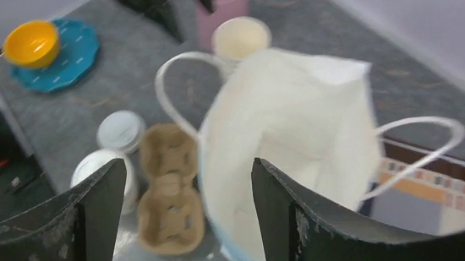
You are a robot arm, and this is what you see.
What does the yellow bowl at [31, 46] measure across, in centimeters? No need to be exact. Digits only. 12
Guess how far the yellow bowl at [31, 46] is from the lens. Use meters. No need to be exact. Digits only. 0.71
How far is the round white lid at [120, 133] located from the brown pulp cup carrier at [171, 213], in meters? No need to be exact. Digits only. 0.17
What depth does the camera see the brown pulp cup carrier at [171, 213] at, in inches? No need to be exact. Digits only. 22
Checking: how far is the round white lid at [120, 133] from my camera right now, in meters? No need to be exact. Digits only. 0.61
